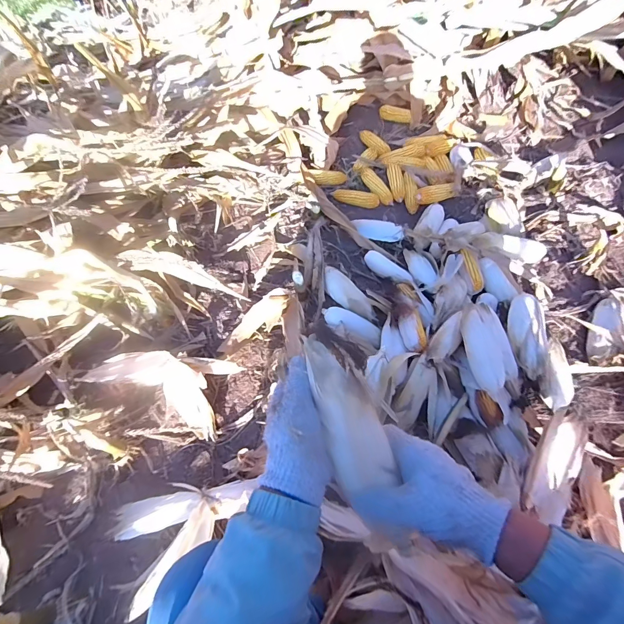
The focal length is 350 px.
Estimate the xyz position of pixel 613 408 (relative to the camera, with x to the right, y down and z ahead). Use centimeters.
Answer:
(70.0, 22.5, 80.2)

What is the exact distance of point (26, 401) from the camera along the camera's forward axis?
35.01 inches

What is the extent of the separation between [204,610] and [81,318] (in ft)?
2.84

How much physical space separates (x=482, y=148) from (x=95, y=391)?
4.972 ft

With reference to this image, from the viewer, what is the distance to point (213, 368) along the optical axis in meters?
0.93

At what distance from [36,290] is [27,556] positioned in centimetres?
56.4

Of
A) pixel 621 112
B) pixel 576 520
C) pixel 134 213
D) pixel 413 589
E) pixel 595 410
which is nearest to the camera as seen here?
pixel 413 589

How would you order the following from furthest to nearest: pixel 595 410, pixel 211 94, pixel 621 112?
pixel 621 112, pixel 211 94, pixel 595 410

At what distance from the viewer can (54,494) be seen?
79.7cm

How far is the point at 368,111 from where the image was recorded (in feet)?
5.09

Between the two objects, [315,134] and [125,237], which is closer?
[125,237]

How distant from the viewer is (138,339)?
99.3 cm

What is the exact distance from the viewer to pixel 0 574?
68.1 centimetres

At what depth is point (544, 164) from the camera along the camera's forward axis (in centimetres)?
116.6

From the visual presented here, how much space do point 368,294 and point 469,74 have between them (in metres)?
1.16

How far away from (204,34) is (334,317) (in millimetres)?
1275

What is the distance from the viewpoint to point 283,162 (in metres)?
1.30

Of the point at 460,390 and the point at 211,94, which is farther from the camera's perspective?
the point at 211,94

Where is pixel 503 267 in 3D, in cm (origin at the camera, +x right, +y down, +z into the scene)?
(54.1, -12.6, 97.6)

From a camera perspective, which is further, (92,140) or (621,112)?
(621,112)

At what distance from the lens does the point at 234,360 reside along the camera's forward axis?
3.236 ft

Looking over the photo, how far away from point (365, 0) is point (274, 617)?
221.5cm

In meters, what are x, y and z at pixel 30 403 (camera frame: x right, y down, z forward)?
(-0.730, 0.236, 0.895)
